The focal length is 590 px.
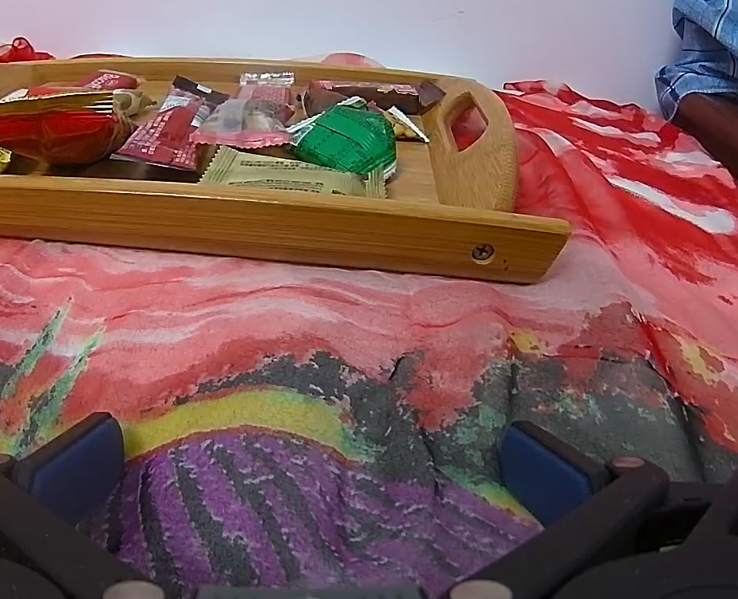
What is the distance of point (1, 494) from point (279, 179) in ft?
0.590

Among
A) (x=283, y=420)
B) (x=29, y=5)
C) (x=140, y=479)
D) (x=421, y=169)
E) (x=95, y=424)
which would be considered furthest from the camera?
(x=29, y=5)

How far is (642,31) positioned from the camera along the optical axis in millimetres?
601

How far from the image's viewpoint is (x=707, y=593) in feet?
0.176

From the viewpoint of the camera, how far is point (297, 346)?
0.601ft

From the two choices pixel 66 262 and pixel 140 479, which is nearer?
pixel 140 479

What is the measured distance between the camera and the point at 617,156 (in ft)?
1.308

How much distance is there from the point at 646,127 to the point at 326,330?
0.499 meters

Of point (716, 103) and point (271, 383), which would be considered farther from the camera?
point (716, 103)

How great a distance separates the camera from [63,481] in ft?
0.310

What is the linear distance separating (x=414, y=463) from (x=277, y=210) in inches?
3.98

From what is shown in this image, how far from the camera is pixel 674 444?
156 mm

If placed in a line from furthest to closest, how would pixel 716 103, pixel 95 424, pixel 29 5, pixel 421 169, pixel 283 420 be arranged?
pixel 29 5 → pixel 716 103 → pixel 421 169 → pixel 283 420 → pixel 95 424

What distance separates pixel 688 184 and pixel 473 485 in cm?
33.7

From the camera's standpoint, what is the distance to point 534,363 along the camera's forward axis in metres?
0.183

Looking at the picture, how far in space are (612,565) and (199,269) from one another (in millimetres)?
179

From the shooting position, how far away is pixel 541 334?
196mm

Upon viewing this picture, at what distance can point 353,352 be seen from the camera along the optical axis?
183 millimetres

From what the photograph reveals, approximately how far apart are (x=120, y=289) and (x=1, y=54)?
23.92 inches

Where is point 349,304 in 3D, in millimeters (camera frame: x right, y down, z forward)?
(-7, 2, 202)

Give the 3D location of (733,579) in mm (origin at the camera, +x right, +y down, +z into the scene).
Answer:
(44, 33, 55)

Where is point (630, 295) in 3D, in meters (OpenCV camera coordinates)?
(0.098, -0.001, 0.208)

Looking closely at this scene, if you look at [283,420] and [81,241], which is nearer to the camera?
[283,420]
